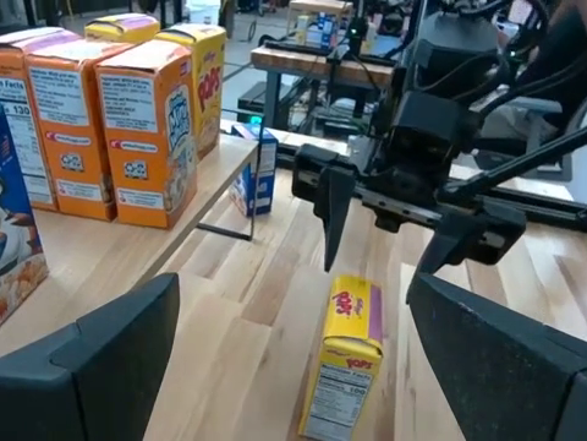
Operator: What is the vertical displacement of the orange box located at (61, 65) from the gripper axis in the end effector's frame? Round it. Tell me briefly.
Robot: Should be 6 centimeters up.
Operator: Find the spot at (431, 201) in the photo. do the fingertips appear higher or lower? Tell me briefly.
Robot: The fingertips are lower in the photo.
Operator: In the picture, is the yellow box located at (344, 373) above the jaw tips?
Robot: No.
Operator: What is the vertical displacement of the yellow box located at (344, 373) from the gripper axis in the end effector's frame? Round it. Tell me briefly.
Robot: Should be 14 centimeters down.
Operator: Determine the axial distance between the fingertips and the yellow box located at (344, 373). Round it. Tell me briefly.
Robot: Around 13 centimeters to go.
